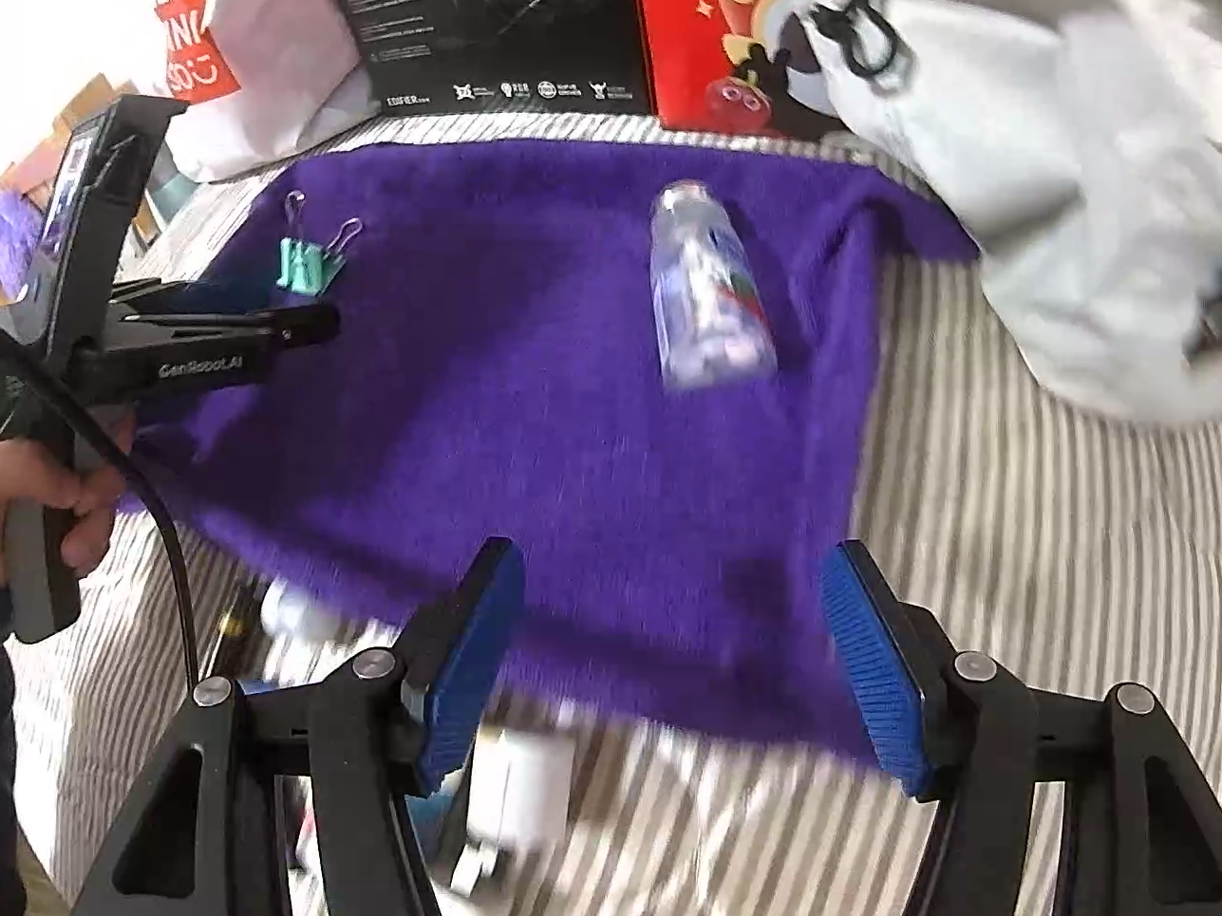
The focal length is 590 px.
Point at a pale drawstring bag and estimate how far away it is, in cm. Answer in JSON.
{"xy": [1091, 153], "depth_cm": 12.4}
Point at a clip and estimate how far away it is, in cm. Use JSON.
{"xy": [308, 262], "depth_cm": 25.5}
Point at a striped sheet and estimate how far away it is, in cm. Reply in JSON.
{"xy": [1091, 608], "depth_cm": 15.4}
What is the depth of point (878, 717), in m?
0.08
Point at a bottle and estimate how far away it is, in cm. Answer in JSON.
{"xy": [711, 286], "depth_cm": 19.2}
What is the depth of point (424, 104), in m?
0.34
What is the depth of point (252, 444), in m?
0.22
